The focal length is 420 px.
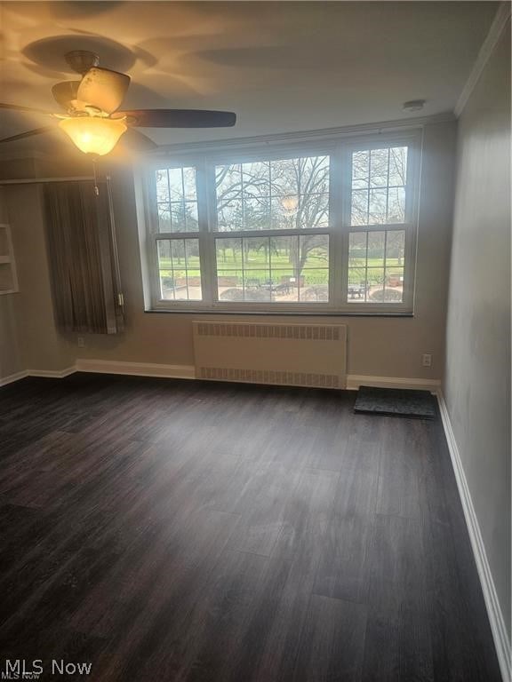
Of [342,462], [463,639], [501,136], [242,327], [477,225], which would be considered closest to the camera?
[463,639]

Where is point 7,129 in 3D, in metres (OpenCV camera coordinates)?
(-1.93, -1.65, 3.23)

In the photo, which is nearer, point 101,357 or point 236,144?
point 236,144

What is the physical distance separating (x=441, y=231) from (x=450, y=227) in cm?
8

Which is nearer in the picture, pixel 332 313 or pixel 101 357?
pixel 332 313

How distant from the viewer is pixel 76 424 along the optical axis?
3.45m

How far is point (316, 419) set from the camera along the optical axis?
3.41 metres

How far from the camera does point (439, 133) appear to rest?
3.42m

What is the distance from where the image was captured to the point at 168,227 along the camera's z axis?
4430mm

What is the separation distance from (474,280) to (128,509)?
2.31m

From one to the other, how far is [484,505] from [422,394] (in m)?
2.02

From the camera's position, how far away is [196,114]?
2.04 meters

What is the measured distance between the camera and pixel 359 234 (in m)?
3.88

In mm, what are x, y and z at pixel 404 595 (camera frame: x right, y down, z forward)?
(607, 1038, 1693)

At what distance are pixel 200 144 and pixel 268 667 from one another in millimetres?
3998

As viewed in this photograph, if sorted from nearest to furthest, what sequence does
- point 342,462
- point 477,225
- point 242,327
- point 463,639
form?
point 463,639
point 477,225
point 342,462
point 242,327

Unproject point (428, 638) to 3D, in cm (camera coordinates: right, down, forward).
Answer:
(63, 108, 151)

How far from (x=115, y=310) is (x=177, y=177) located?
1543 millimetres

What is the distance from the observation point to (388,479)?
8.26ft

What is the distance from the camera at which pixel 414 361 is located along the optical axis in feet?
12.7

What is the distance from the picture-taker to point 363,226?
385cm

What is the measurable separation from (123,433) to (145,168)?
9.07 ft
